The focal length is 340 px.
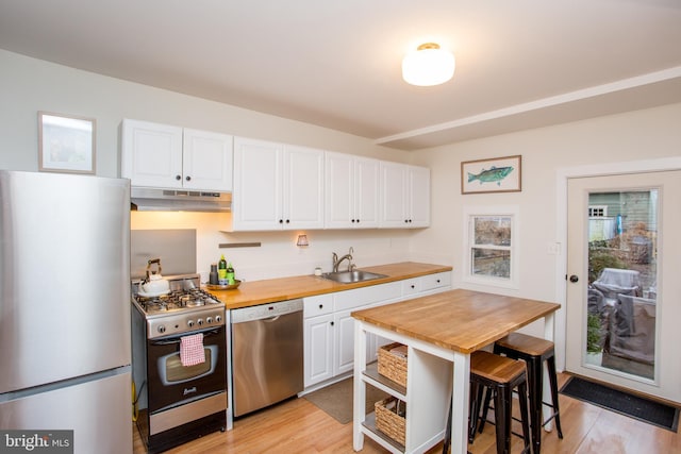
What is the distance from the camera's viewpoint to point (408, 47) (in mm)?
2031

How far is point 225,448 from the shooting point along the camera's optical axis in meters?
2.23

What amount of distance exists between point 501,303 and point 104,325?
2.54 metres

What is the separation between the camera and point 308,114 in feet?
10.8

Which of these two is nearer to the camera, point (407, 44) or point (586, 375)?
point (407, 44)

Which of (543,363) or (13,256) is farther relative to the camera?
(543,363)

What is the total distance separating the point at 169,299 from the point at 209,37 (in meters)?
1.76

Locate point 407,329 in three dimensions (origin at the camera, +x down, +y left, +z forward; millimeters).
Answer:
(563, -367, 1888)

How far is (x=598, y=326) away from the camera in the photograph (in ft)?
10.5

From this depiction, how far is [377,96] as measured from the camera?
2.81 m

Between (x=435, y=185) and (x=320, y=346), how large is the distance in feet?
8.48

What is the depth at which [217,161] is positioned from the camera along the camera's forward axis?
269 cm

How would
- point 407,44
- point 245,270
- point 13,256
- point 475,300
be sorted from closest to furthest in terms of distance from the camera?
point 13,256 < point 407,44 < point 475,300 < point 245,270

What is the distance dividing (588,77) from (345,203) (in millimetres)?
2209

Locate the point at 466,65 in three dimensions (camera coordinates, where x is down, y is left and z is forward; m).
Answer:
(-1.07, -0.83, 2.26)

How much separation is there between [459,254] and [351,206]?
1552 mm

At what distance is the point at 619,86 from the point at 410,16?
1806 mm

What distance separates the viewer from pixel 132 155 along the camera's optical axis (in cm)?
232

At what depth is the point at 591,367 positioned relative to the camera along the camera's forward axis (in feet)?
10.6

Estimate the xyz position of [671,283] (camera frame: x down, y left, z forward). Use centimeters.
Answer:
(46, -273, 282)

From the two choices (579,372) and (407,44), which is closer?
(407,44)

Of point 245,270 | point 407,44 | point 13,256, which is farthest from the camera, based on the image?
point 245,270

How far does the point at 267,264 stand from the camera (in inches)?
132
